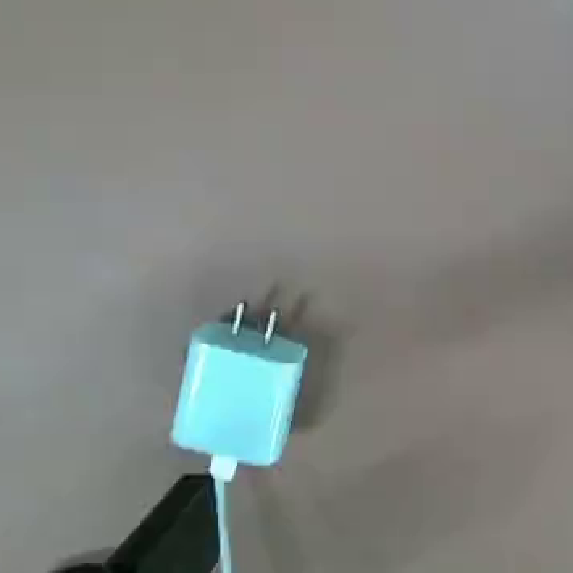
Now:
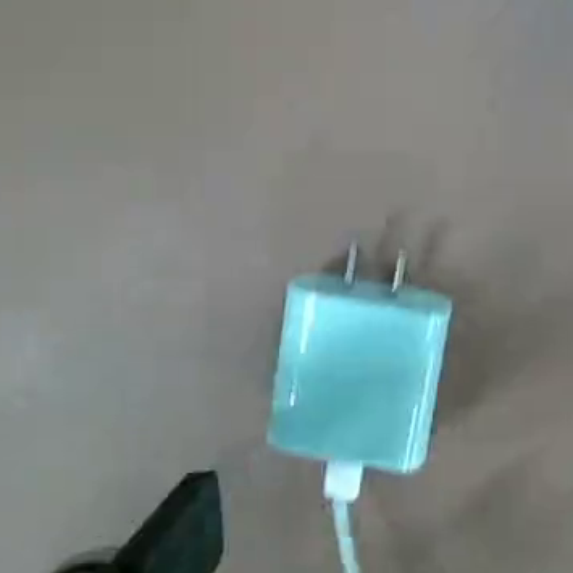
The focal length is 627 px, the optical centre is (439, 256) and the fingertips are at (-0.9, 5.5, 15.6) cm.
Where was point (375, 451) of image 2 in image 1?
[246, 451]
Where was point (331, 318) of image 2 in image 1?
[217, 364]
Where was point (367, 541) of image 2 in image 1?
[237, 509]
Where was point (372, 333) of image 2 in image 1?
[245, 375]
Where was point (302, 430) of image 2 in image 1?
[196, 434]
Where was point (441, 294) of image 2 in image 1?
[301, 343]
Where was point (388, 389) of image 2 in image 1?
[255, 412]
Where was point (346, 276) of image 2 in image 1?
[233, 329]
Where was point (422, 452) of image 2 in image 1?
[279, 453]
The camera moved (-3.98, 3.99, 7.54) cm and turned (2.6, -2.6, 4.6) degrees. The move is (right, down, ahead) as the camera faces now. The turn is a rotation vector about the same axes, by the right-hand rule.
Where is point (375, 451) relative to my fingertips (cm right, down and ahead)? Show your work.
In image 1: (246, 451)
Lens distortion: small
With the camera's turn undone = (246, 451) rotated by (-2.6, 2.6, -4.6) degrees = (291, 494)
Shift in x = 291 − 375 = -84 px
Pixels from centre = 291 − 439 = -148 px
Depth = (focal length × move right − pixels from centre × move ahead) ÷ shift = (627 × (-3.98) − (-148) × 7.54) ÷ (-84) = (-2495.46 − (-1115.92)) ÷ (-84) = -1379.54 ÷ (-84) = 16.4 cm
Right of the camera = (x − centre x) × depth ÷ focal length = (375 − 439) × 16.4 ÷ 627 = -1.7 cm
Down from the camera = (y − centre y) × depth ÷ focal length = (451 − 256) × 16.4 ÷ 627 = 5.1 cm
From the fingertips = (right, down, depth) − fingertips = (-1.7, 5.1, 16.4) − (-0.9, 5.5, 15.6) = (-0.8, -0.4, 0.8) cm
Would closing now pinch that exact spot? maybe
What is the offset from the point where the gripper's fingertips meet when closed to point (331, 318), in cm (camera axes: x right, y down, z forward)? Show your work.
In image 1: (217, 364)
Lens distortion: small
With the camera's turn undone = (217, 364) rotated by (-2.6, 2.6, -4.6) degrees = (257, 408)
Shift in y = 408 − 318 = 90 px
Pixels from centre = 408 − 256 = 152 px
Depth = (focal length × move down − pixels from centre × move ahead) ÷ shift = (627 × 3.99 − 152 × 7.54) ÷ 90 = (2501.73 − 1146.08) ÷ 90 = 1355.65 ÷ 90 = 15.1 cm
Right of the camera = (x − centre x) × depth ÷ focal length = (331 − 439) × 15.1 ÷ 627 = -2.6 cm
Down from the camera = (y − centre y) × depth ÷ focal length = (318 − 256) × 15.1 ÷ 627 = 1.5 cm
From the fingertips = (right, down, depth) − fingertips = (-2.6, 1.5, 15.1) − (-0.9, 5.5, 15.6) = (-1.7, -4.0, -0.5) cm
Would closing now pinch that exact spot? no
